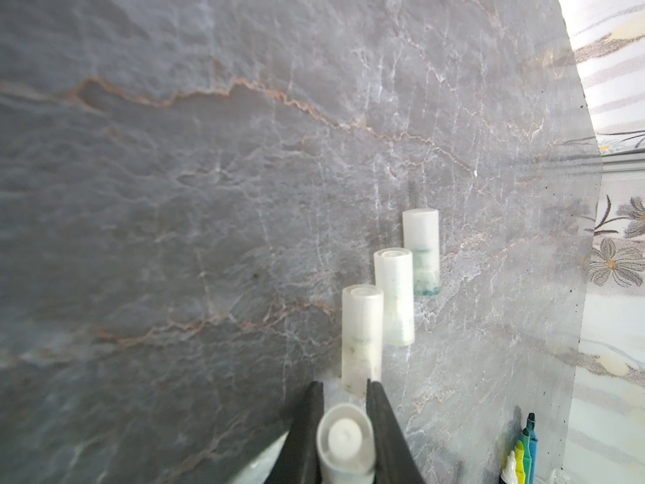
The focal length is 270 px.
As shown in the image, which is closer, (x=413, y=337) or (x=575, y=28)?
(x=413, y=337)

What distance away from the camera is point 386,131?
0.359ft

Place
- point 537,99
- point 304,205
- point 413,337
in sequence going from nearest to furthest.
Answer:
point 304,205, point 413,337, point 537,99

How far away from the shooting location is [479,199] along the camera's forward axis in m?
0.17

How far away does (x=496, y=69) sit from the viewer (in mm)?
167

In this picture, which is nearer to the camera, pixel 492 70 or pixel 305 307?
pixel 305 307

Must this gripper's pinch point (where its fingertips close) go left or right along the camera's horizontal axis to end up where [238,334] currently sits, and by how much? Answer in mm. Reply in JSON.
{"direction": "left", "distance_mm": 31}

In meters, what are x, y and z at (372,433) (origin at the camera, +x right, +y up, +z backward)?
(0.014, -0.048, -0.071)

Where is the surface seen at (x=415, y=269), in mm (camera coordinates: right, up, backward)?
(42, -11, -118)

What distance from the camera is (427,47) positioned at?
12.1 centimetres

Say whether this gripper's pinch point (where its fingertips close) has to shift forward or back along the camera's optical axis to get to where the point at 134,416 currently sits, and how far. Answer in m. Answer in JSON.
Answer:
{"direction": "back", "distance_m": 0.027}

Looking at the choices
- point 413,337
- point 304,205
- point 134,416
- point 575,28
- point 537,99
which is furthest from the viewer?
point 575,28

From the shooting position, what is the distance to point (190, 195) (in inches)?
2.74

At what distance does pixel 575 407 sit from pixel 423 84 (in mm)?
817

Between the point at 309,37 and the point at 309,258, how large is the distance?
65 mm

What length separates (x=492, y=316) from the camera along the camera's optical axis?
0.653 feet

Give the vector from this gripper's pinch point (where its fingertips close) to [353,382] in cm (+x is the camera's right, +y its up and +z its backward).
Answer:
(0.5, 0.1, -0.7)

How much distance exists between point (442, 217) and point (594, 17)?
0.37m

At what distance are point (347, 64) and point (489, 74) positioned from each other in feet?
0.41

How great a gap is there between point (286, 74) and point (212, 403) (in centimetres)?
9.1

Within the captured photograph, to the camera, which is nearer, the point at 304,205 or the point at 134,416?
the point at 134,416

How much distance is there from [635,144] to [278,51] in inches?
31.67

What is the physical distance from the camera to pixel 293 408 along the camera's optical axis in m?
0.09

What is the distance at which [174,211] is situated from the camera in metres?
0.07

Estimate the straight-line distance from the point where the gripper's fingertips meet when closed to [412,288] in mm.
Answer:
46

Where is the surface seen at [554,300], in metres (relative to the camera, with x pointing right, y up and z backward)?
(0.304, -0.071, -0.329)

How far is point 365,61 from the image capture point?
0.325 feet
